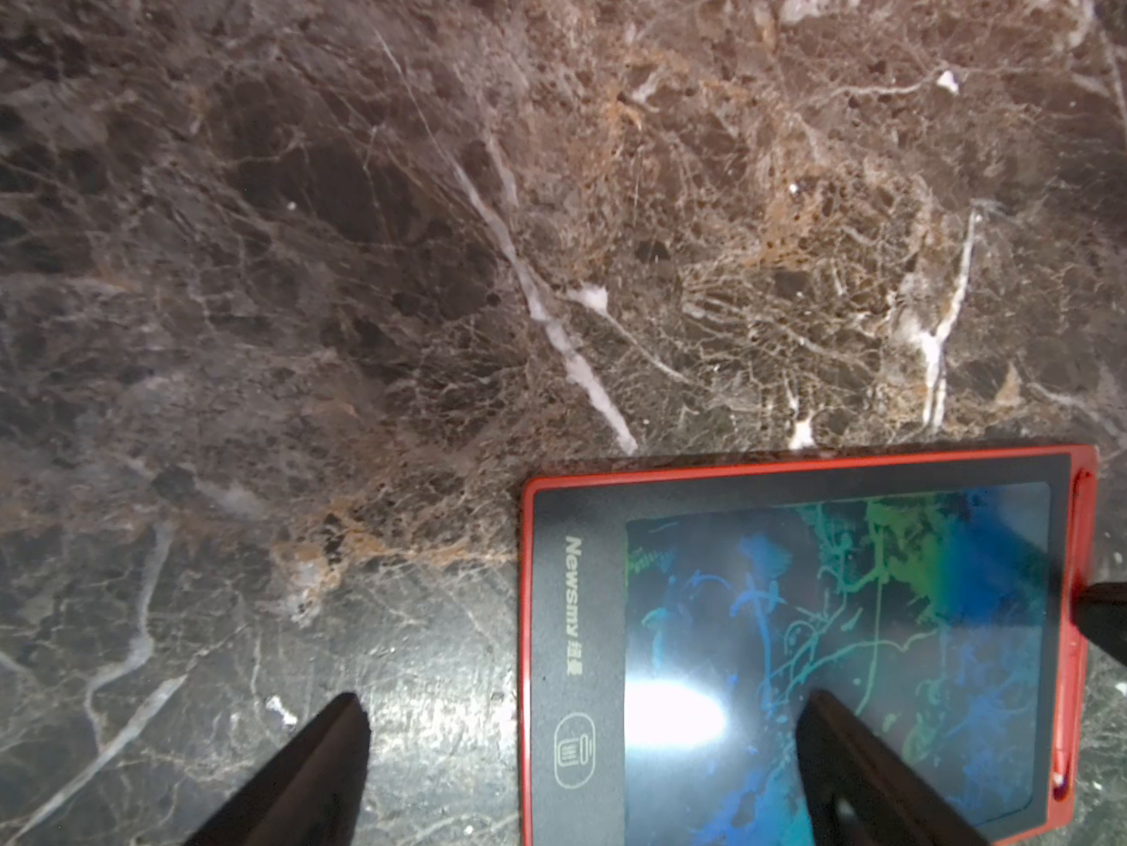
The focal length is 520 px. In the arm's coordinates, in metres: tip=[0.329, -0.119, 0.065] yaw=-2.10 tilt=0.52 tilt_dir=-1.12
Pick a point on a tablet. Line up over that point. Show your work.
Tablet: at (723, 590)
Going straight down, the gripper lands at: (530, 624)
Error right in the picture: about 0.058 m
Error up in the picture: about 0.002 m
Picture right, in the arm's axes = (cos(yaw), sin(yaw)) = (cos(-2.10), sin(-2.10)) = (-0.505, -0.863)
Picture up, in the arm's axes = (-sin(yaw), cos(yaw)) = (0.863, -0.505)
Move = error right * picture right + error up * picture up = 0.058 * (-0.505, -0.863) + 0.002 * (0.863, -0.505) = (-0.028, -0.051) m
New position = tip + move = (0.329, -0.119) + (-0.028, -0.051) = (0.301, -0.170) m
Length of the move = sqrt((-0.028)^2 + (-0.051)^2) = 0.058 m
Lined up before moving (within 0.02 m)? 0.058 >= 0.02, so no
